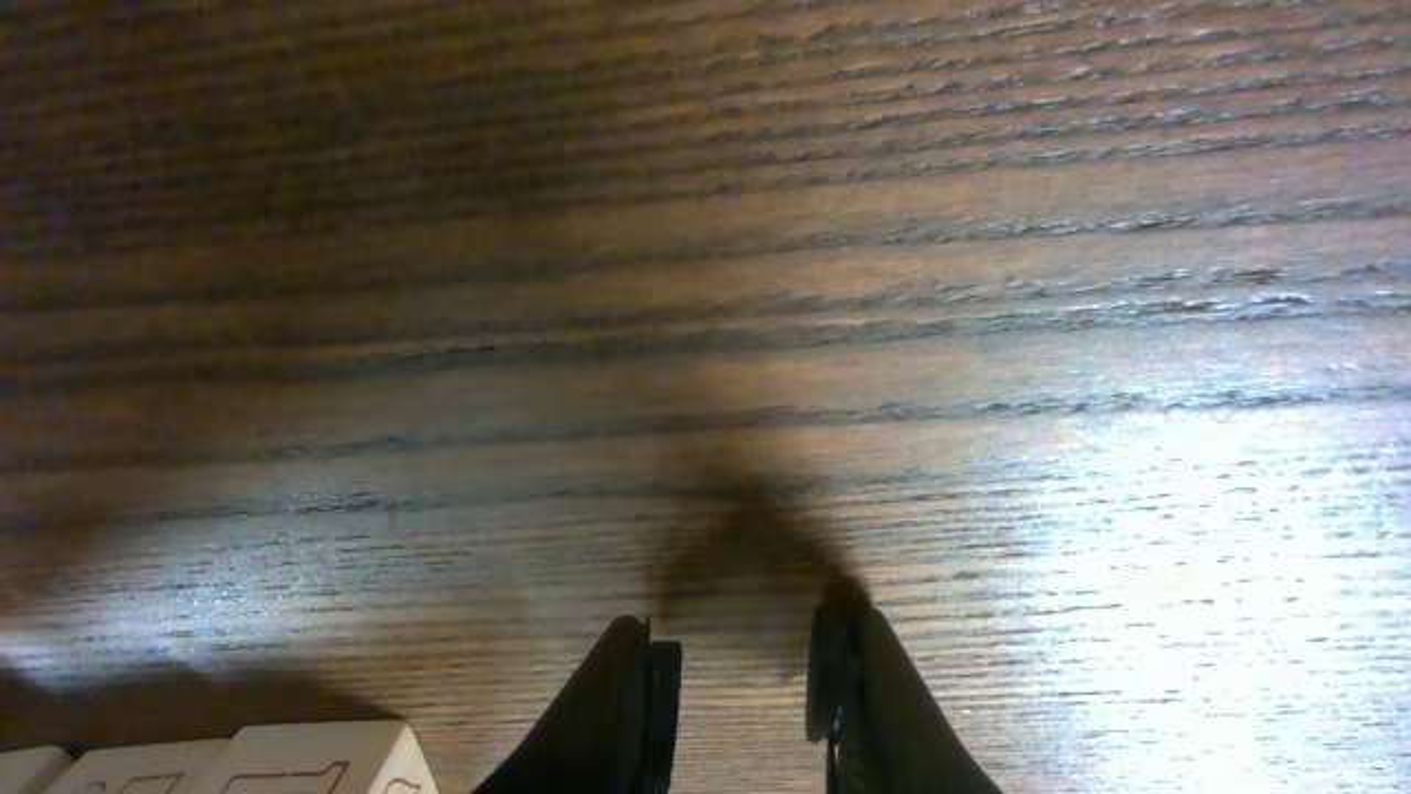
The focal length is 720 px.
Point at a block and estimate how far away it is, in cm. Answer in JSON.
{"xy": [325, 757], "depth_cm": 10.7}
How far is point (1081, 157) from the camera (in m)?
0.073
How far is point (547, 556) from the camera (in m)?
0.097
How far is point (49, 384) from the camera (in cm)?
9.4
